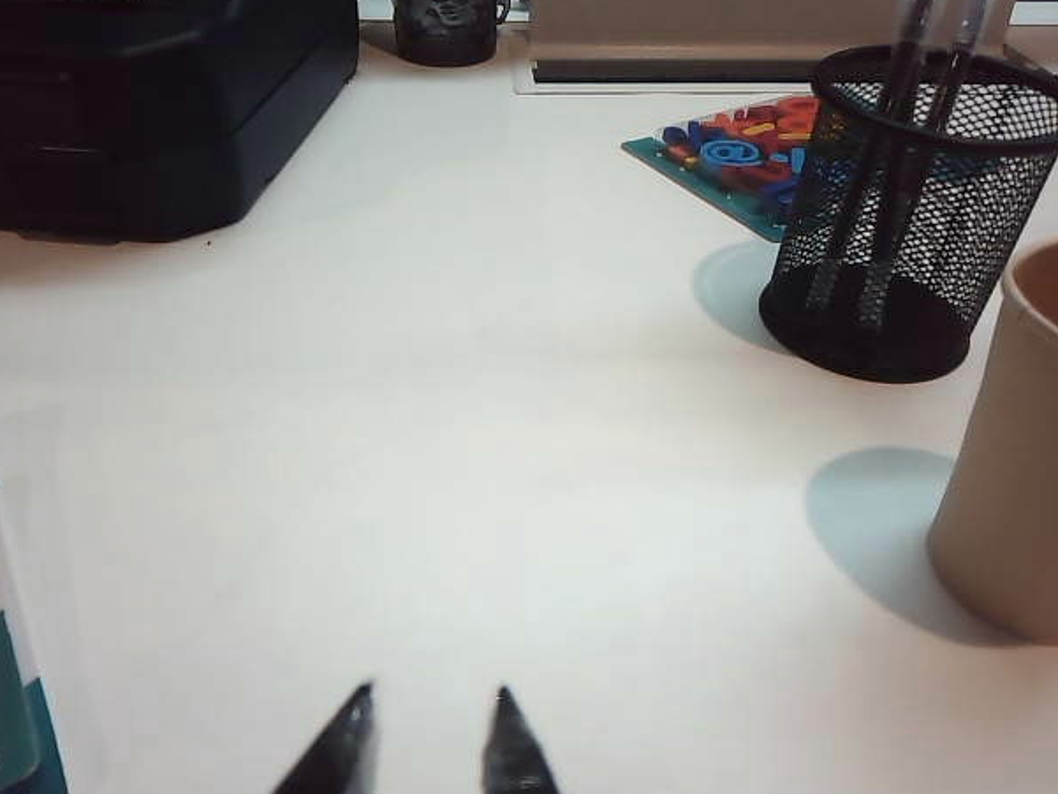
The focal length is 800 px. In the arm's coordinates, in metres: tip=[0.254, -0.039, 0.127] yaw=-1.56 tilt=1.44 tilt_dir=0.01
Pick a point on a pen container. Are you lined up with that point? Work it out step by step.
Pen container: pixel (909, 212)
Going straight down, the gripper lands: below the image
Error right in the image ≈ 0.139 m
Error up in the image ≈ 0.200 m
Image right, in the arm's axes = (cos(yaw), sin(yaw)) = (cos(-1.56), sin(-1.56)) = (0.011, -1.000)
Image up, in the arm's axes = (-sin(yaw), cos(yaw)) = (1.000, 0.011)
Move = error right × image right + error up × image up = 0.139 × (0.011, -1.000) + 0.200 × (1.000, 0.011) = (0.202, -0.137) m
Target = tip + move = (0.254, -0.039) + (0.202, -0.137) = (0.456, -0.176) m
Distance to move = √(0.202² + (-0.137)²) = 0.244 m
Lined up (within 0.02 m)? 0.244 ≥ 0.02, so no
